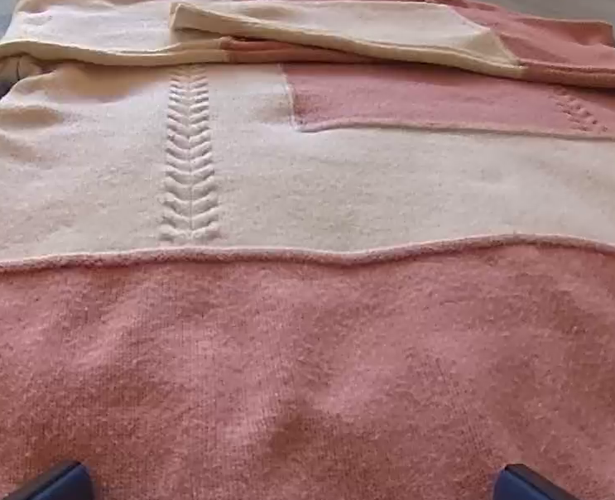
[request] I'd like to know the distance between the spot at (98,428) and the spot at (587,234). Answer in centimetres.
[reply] 19.8cm.
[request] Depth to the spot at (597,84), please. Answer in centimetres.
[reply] 37.3cm.
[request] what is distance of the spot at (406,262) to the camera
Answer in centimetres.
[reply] 21.4cm.
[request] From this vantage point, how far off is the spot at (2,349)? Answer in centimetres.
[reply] 16.1cm.
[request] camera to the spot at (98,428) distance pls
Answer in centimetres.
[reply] 14.7cm.
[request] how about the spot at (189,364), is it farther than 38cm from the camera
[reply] No.
